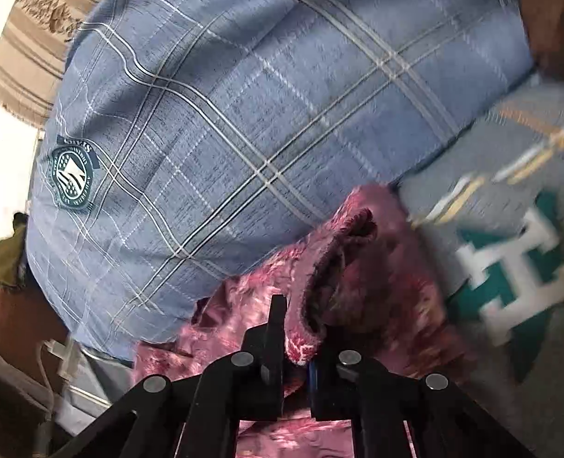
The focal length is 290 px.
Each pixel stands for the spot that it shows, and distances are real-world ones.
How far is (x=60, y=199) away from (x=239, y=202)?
354 mm

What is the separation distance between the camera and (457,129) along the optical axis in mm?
205

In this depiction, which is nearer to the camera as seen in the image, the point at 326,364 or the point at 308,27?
the point at 326,364

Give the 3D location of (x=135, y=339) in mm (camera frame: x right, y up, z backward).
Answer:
(-286, -215, -478)

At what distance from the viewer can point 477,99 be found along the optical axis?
0.612ft

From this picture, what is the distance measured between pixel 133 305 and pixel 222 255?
22.9 cm

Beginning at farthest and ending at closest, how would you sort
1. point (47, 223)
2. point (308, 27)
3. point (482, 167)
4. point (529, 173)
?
1. point (47, 223)
2. point (308, 27)
3. point (482, 167)
4. point (529, 173)

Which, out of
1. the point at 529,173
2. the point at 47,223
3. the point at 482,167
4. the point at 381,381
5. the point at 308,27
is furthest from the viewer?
the point at 47,223

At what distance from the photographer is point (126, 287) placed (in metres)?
0.417

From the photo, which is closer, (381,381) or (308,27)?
(381,381)

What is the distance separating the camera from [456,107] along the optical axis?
0.197m

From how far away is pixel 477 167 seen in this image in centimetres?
16.2

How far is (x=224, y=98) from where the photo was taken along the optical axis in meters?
0.253

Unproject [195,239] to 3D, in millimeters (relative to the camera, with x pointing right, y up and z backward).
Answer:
(-105, -12, -336)

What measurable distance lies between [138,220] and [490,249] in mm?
380

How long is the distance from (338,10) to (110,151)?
1.019 ft

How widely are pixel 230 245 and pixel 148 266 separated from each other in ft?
0.483

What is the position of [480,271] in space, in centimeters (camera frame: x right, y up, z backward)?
(10.2, -2.2, -12.0)

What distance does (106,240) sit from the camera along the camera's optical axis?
1.276 feet

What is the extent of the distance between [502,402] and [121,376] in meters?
0.678

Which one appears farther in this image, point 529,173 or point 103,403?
point 103,403

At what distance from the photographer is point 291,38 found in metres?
0.210

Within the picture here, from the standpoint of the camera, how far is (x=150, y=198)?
1.089ft
